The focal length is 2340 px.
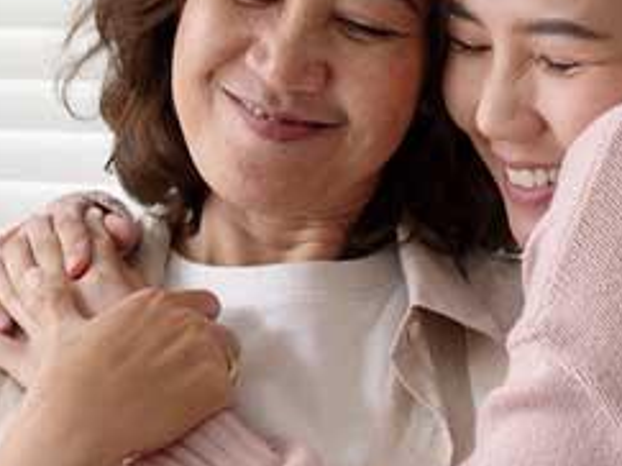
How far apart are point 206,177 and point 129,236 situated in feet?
0.25

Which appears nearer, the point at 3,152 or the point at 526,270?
the point at 526,270

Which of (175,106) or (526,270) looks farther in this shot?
(175,106)

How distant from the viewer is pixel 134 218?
5.50ft

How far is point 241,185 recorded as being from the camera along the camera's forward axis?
5.17 ft

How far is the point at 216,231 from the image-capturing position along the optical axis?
1.69m

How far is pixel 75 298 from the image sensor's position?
1554mm

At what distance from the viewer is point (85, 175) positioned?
9.84 ft

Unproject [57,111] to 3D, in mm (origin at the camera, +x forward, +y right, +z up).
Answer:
(3031, -324, 156)

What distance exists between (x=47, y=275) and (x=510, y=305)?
0.32 metres

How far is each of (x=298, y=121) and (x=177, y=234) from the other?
19 cm

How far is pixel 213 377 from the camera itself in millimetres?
1475

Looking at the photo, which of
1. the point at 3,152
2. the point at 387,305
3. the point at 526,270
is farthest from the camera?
the point at 3,152

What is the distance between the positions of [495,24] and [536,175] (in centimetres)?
10

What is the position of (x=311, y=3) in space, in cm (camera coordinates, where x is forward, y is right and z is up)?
(154, 0, 15)

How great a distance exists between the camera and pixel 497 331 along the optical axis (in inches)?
62.7

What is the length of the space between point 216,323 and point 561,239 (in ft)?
1.25

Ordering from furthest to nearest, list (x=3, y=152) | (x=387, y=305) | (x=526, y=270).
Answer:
(x=3, y=152), (x=387, y=305), (x=526, y=270)

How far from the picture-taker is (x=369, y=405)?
1565 mm

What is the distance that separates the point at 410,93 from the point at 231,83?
0.39ft

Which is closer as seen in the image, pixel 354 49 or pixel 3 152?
pixel 354 49

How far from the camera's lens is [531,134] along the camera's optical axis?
1.45 metres

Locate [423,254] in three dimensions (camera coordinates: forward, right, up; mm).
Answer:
(1632, 79, -15)
